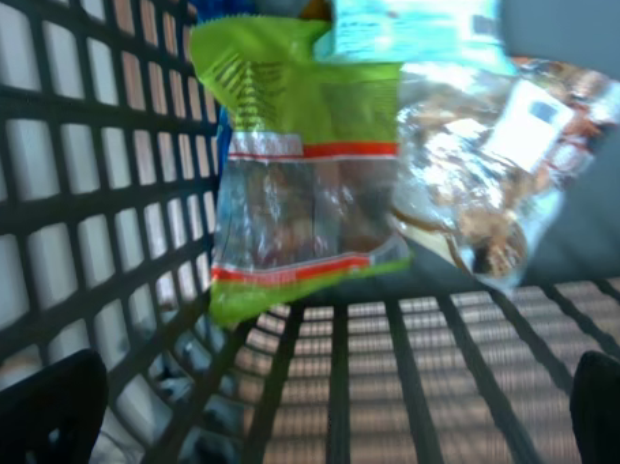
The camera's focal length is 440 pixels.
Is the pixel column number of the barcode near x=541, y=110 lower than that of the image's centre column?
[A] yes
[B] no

B

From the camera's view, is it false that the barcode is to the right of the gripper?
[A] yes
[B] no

B

